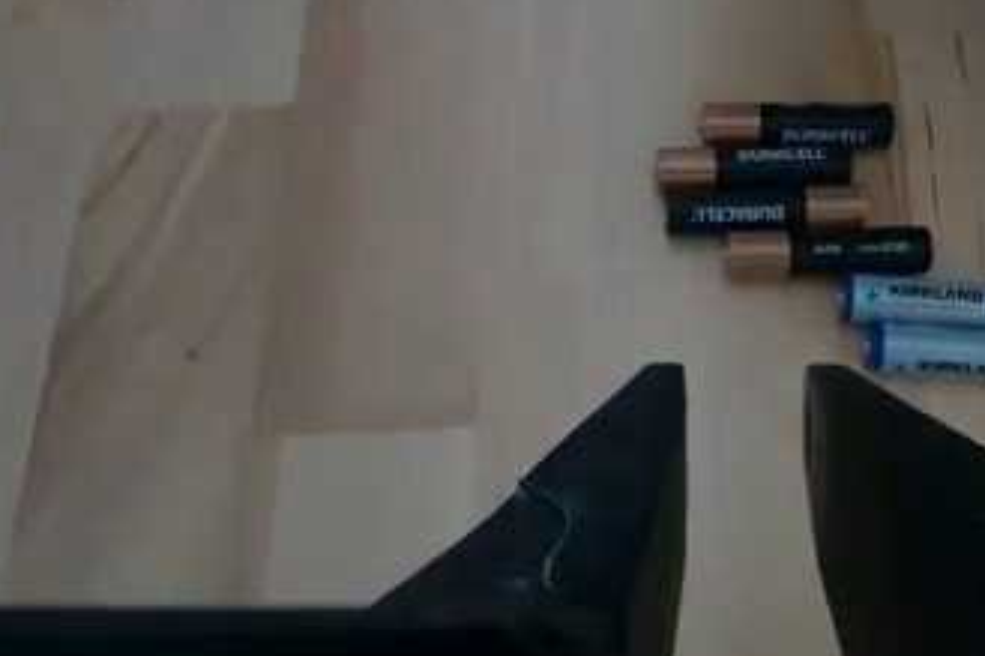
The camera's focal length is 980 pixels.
What's the straight-line gap from fingertip to the battery located at [944, 304]?

10.4 cm.

